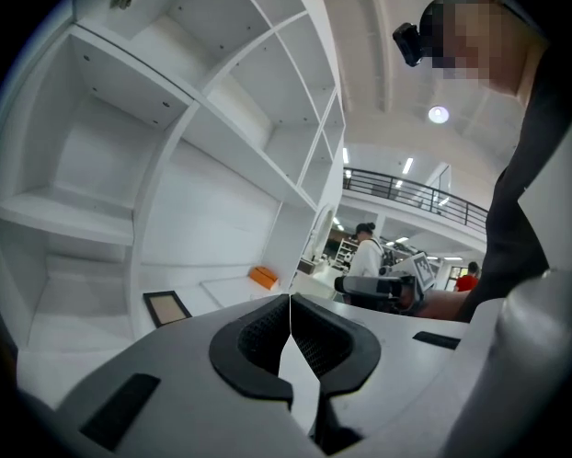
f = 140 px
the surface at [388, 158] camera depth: 12 ft
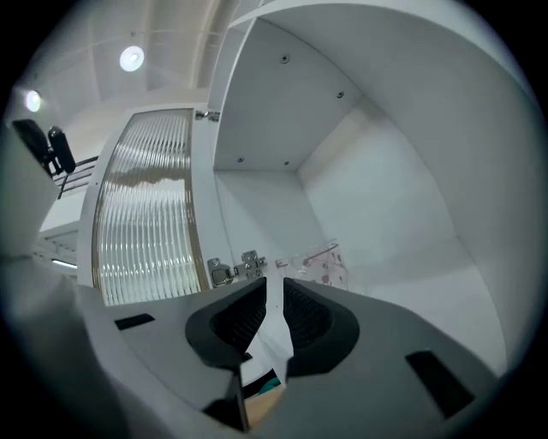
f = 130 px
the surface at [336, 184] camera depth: 1 ft
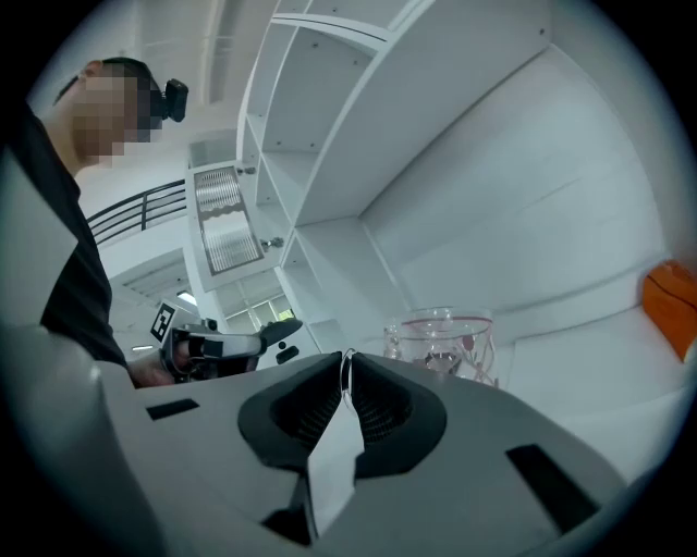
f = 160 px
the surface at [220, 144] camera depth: 7 ft
